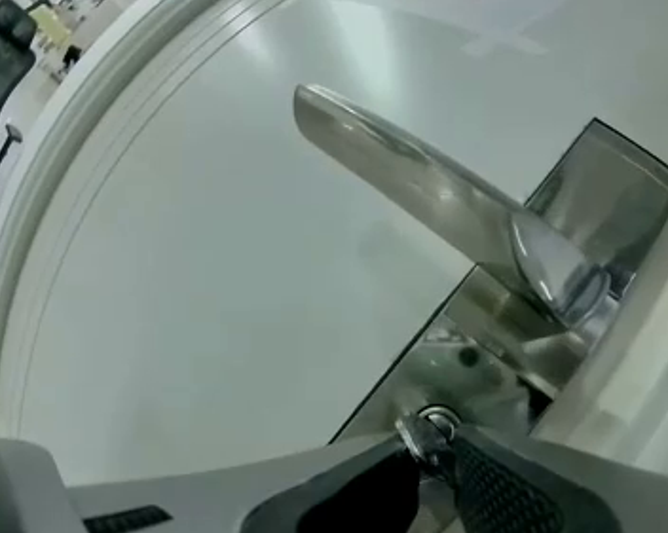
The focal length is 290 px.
Estimate how far from the lens the lock at 481,355 is. [mm] Roughly is fine.

107 millimeters

Where along the depth axis is the handle at 433,196, counting from the camera in mm? Roughly is fine.

79 millimeters

Distance from camera: which is greater, point 541,129 or the door at 188,245?

the door at 188,245

Determine whether point 509,285 is positioned farther from the camera than point 435,272. Yes or no?

no

Say which is nearer to the lens: point 653,399 or point 369,391.

point 653,399

Is point 437,42 more in the foreground than point 393,340? Yes or no?

no

Distance between the handle at 433,196 and the lock at 481,355 please
[mm] Roughly is fine.

74 millimeters

